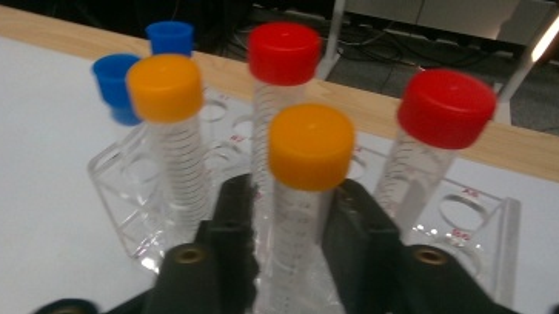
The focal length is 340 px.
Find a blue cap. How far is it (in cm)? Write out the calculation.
Location: (168, 34)
Endpoints: (148, 37), (191, 39)
Apparent size = sqrt((191 - 148)^2 + (39 - 37)^2) = 43 px
Real size ≈ 1.5 cm
Distance from the camera = focal length * real size / apparent size = 340 * 1.5 / 43 = 11.9 cm
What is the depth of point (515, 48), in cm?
163.5
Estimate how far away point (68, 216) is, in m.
0.207
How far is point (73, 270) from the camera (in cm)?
18.3
